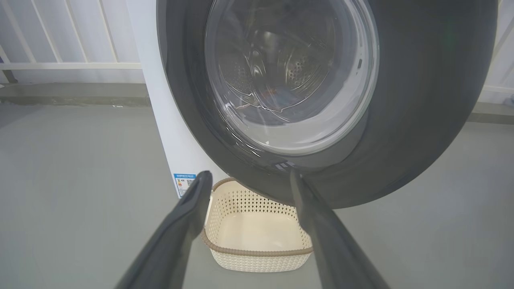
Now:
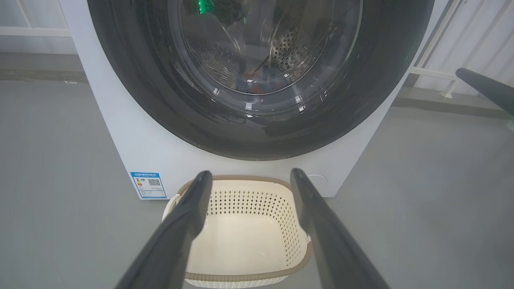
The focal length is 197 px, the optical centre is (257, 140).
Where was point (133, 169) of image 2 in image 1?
[176, 172]
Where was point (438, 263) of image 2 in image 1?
[452, 259]
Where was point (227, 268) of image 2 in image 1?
hidden
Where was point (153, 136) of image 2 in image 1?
[193, 143]
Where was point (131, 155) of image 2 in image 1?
[175, 159]
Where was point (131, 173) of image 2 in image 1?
[174, 175]
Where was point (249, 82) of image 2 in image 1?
[268, 99]
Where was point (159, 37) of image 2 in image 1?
[201, 69]
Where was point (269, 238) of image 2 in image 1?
[288, 232]
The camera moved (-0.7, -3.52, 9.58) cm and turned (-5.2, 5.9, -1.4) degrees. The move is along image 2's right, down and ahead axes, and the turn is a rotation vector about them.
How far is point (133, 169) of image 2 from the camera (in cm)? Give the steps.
In image 1: (176, 172)
Lens distortion: small
Without the rotation = (176, 172) rotated by (5.2, -5.9, 1.4) degrees = (152, 153)
Shift in x = 152 - 133 = 19 px
Pixels from centre = 152 - 257 = -105 px
Depth = (focal length · move right - pixels from centre · move ahead) / shift = (197 · (-0.7) - (-105) · 9.58) / 19 = (-137.9 - (-1005.9)) / 19 = 868 / 19 = 45.7 cm
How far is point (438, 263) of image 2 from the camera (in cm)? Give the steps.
In image 1: (452, 259)
Lens distortion: too large to triangulate
Depth by eye ≈ 50.1 cm
